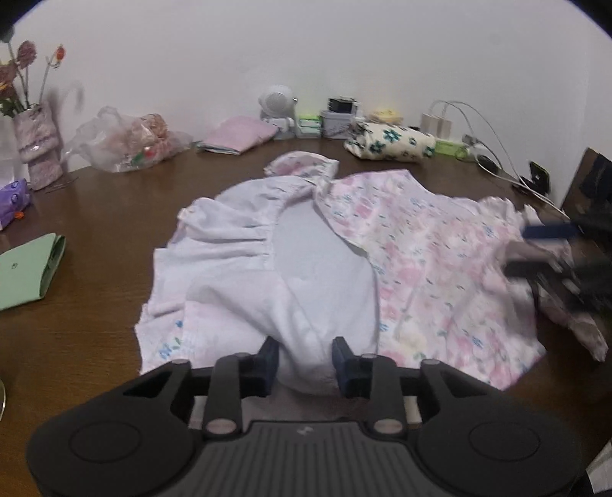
Can you tell if the spot at (189, 190) is closer to the camera than the spot at (288, 434)?
no
Can you tell how far the spot at (91, 223) is from the camera in inches? No need to be exact.
about 13 inches
hey which is further back, the spot at (102, 386) or the spot at (212, 52)
the spot at (212, 52)
I need to know: is the spot at (535, 239) nearer the camera than the spot at (297, 111) is?
yes
